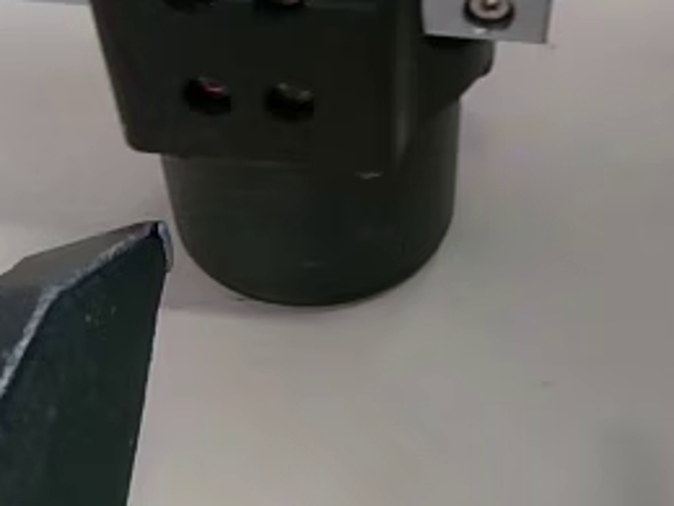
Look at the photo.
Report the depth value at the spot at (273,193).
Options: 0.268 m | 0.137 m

0.137 m

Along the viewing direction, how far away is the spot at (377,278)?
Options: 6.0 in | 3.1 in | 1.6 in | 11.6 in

6.0 in

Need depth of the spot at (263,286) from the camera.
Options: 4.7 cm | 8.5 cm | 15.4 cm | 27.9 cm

15.4 cm

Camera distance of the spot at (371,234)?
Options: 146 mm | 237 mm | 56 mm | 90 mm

146 mm

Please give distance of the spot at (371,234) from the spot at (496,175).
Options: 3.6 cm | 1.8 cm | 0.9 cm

3.6 cm

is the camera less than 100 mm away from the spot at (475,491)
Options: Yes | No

No

